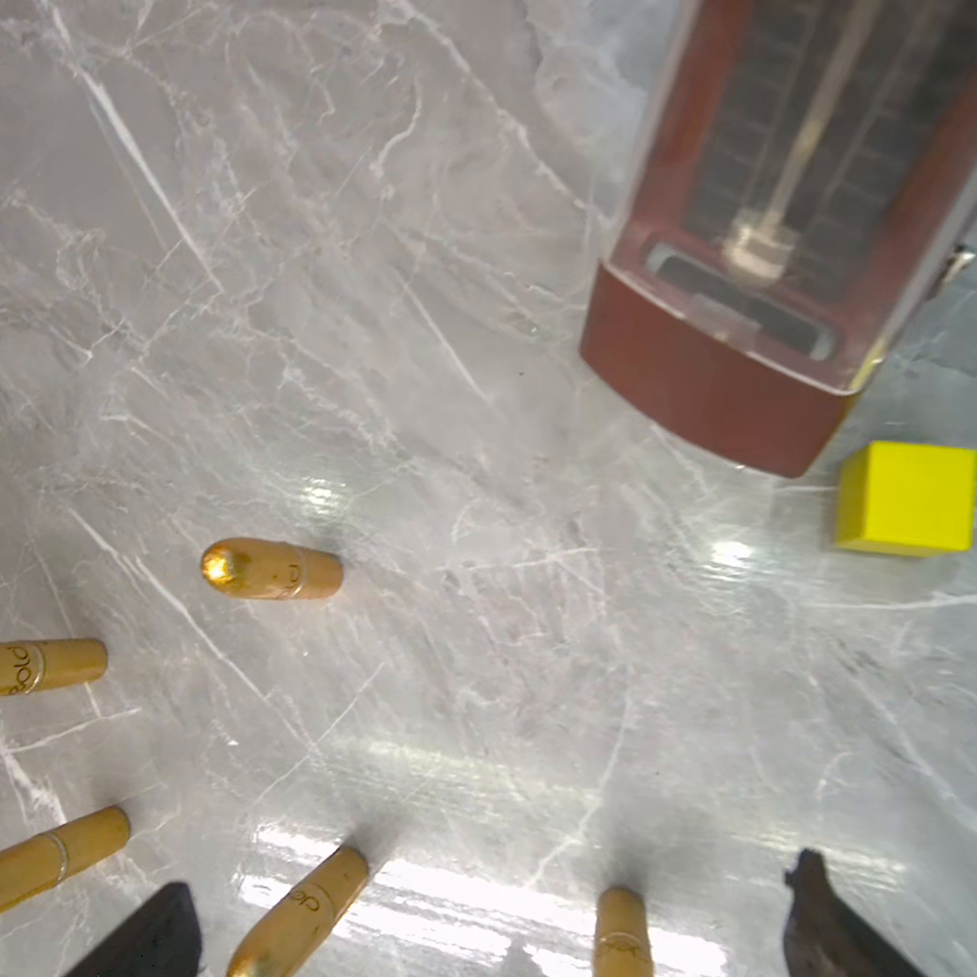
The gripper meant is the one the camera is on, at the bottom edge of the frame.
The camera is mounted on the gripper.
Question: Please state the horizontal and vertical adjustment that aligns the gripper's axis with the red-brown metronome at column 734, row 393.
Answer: Right 71 millimeters, up 43 millimeters.

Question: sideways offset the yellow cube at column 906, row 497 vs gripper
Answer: Right 124 millimeters.

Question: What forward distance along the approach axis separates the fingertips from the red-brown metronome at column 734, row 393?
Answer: About 128 millimeters.

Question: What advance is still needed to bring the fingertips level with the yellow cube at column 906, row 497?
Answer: About 118 millimeters.

